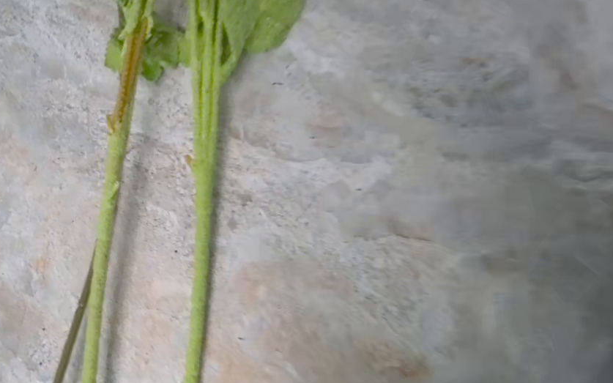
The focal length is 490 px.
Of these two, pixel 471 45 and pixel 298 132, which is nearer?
pixel 298 132

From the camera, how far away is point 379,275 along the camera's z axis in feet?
0.769

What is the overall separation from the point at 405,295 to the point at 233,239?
8.2 centimetres

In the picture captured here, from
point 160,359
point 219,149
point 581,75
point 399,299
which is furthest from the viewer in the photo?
point 581,75

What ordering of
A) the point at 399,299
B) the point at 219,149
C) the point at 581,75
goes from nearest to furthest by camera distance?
1. the point at 399,299
2. the point at 219,149
3. the point at 581,75

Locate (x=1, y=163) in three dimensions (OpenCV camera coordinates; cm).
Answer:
(-16.0, -1.5, 23.7)

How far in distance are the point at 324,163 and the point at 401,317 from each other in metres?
0.078

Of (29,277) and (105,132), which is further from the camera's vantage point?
(105,132)

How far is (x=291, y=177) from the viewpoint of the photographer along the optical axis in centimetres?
24.9

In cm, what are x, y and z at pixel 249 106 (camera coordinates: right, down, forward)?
(-3.1, -4.1, 26.3)

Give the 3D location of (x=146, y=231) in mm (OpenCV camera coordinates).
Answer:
(-78, 18, 231)

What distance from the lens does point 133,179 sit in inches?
9.50

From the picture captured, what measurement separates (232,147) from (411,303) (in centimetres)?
11.0

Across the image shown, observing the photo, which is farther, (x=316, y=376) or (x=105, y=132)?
(x=105, y=132)

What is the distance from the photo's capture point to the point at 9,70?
10.22 inches

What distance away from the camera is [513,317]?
0.233 metres

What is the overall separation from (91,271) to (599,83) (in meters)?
0.262

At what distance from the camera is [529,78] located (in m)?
0.281

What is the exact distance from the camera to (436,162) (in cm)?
25.9

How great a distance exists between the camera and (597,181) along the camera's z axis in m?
0.262

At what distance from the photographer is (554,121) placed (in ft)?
0.894

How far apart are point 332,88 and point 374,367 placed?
0.434 feet

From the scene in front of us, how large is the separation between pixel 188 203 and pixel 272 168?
0.045 meters
